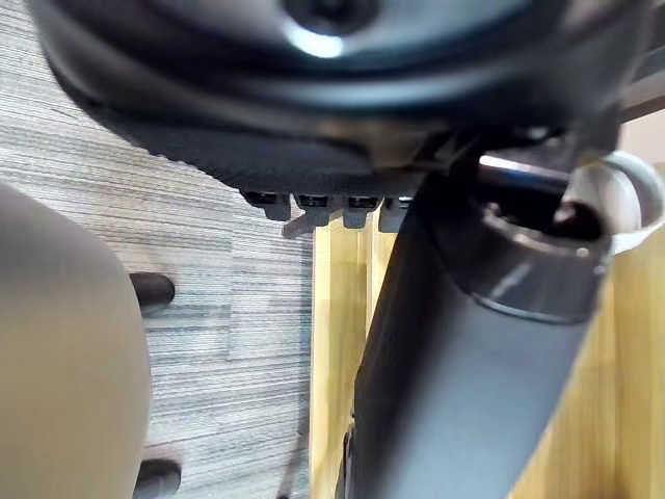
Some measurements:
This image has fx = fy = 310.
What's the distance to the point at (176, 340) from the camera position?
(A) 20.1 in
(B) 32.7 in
(A)
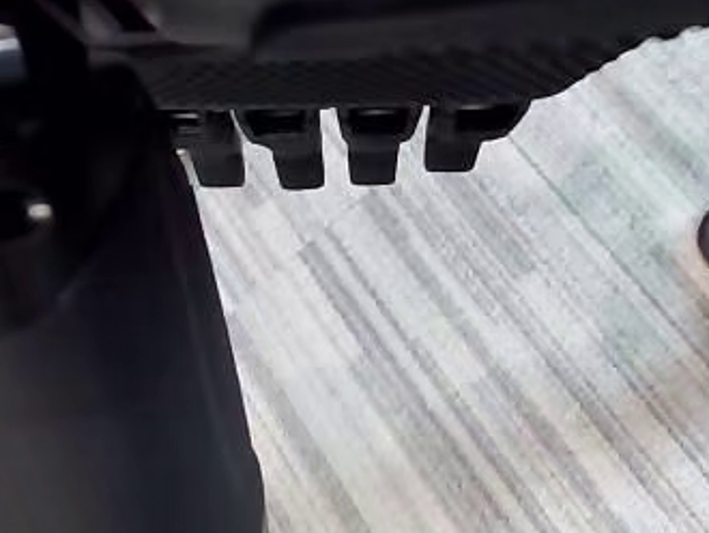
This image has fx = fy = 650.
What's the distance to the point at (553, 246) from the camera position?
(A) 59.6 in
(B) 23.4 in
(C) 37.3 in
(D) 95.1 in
(B)
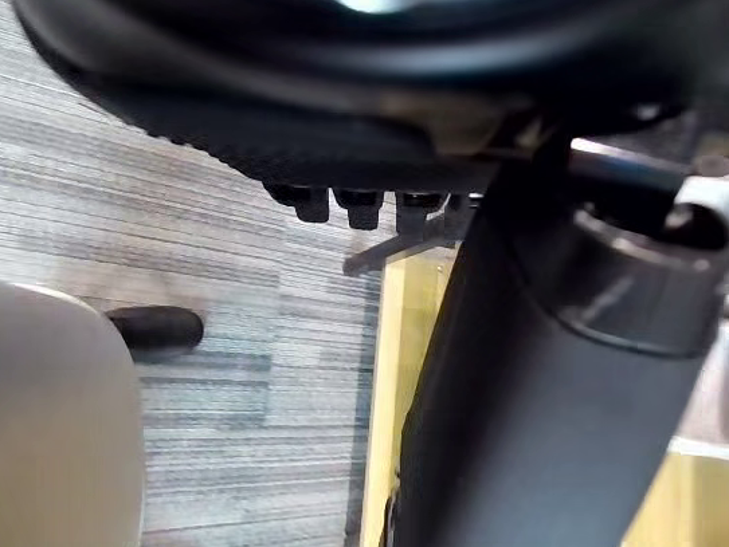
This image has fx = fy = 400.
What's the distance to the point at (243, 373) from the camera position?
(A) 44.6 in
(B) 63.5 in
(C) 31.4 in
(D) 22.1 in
(D)
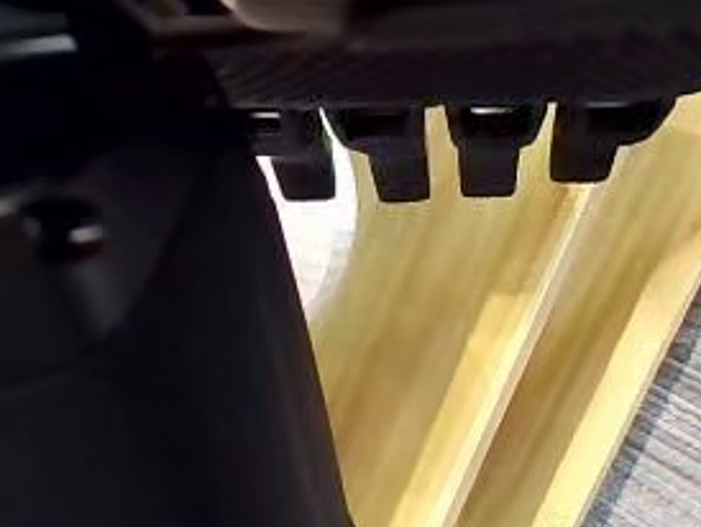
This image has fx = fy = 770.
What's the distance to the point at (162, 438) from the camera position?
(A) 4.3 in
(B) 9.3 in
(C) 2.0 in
(C)
